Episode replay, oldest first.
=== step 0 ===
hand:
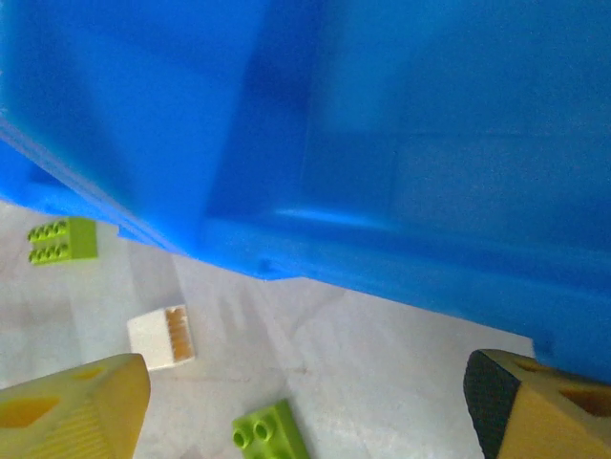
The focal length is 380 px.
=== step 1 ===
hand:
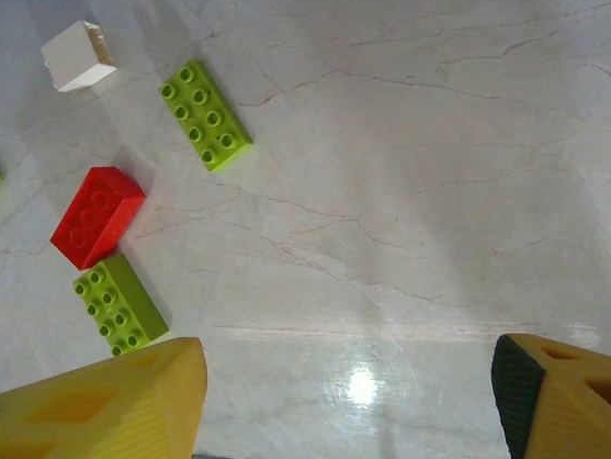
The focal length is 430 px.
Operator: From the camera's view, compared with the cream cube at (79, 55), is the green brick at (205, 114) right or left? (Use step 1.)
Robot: right
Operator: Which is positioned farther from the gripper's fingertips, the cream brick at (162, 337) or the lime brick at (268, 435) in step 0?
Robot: cream brick
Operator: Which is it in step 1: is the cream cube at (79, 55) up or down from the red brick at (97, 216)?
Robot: up
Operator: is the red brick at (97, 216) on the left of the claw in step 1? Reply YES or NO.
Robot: YES
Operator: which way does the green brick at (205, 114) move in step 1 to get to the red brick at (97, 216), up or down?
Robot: down
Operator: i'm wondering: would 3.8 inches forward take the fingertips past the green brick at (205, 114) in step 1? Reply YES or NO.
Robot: NO
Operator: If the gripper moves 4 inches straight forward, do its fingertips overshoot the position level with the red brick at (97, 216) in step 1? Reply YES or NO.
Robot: NO
